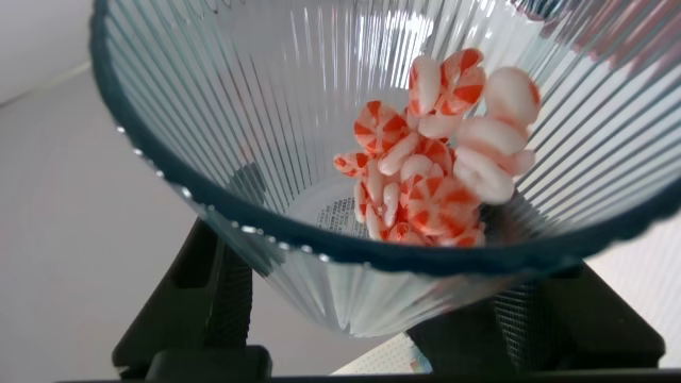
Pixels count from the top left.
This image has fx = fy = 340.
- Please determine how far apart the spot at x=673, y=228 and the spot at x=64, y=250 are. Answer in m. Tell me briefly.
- The spot at x=64, y=250 lies at a distance from the spot at x=673, y=228 of about 0.543 metres.
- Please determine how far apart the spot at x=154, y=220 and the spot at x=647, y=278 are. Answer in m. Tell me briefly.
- The spot at x=647, y=278 lies at a distance from the spot at x=154, y=220 of about 0.458 metres.
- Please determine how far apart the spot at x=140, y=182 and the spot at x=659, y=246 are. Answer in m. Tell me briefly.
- The spot at x=659, y=246 lies at a distance from the spot at x=140, y=182 of about 0.477 metres.
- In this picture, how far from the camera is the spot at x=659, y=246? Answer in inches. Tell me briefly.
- Relative to the camera, the spot at x=659, y=246 sits at a depth of 8.8 inches.
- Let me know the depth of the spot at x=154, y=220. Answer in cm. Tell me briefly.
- Measured from the camera, the spot at x=154, y=220 is 39.6 centimetres away.
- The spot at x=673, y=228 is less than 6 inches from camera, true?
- no
